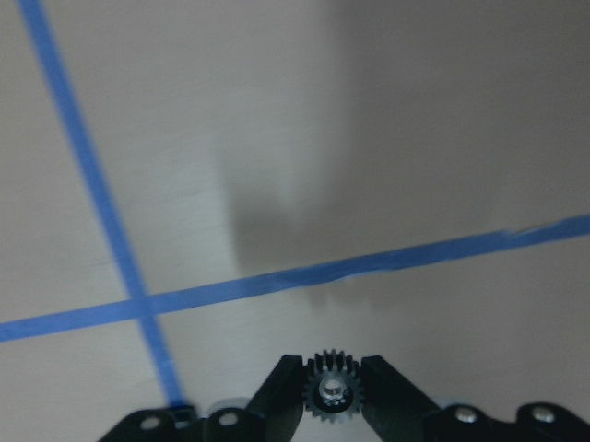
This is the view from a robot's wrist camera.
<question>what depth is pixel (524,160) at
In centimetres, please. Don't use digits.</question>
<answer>nineteen centimetres</answer>
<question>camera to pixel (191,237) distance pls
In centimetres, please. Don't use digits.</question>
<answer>twenty centimetres</answer>
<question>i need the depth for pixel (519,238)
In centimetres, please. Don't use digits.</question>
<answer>twenty centimetres</answer>
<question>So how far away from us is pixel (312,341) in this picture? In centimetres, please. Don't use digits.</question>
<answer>twenty-one centimetres</answer>
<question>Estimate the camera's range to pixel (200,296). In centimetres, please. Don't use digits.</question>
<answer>twenty-one centimetres</answer>
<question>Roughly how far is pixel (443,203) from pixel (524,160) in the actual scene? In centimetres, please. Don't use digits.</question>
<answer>four centimetres</answer>
